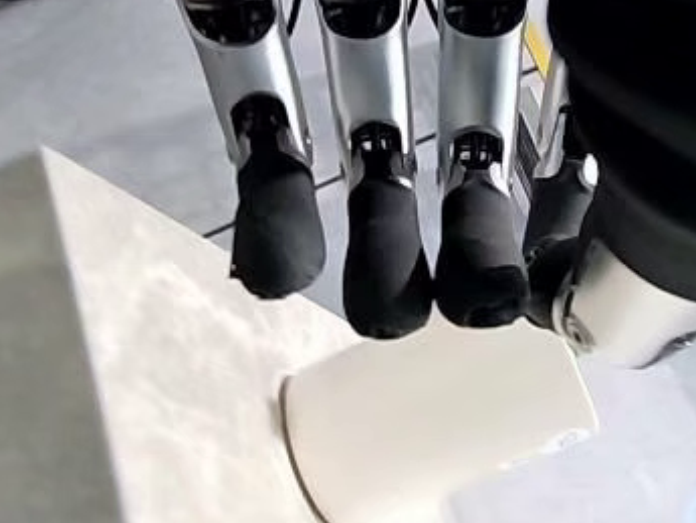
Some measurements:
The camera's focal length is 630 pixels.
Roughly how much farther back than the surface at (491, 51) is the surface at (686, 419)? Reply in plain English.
From the viewpoint, the surface at (686, 419) is farther than the surface at (491, 51) by approximately 0.479 m.

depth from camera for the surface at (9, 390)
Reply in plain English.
The surface at (9, 390) lies at roughly 0.199 m from the camera.

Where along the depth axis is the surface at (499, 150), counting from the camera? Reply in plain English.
The distance between the lens and the surface at (499, 150) is 0.126 m.

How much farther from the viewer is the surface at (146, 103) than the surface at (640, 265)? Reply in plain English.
Depth-wise, the surface at (146, 103) exceeds the surface at (640, 265) by 0.682 m.

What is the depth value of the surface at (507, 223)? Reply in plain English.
The surface at (507, 223) has a depth from the camera of 0.123 m.

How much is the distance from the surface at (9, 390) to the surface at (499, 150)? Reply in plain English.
Straight-line distance, the surface at (9, 390) to the surface at (499, 150): 0.157 m.

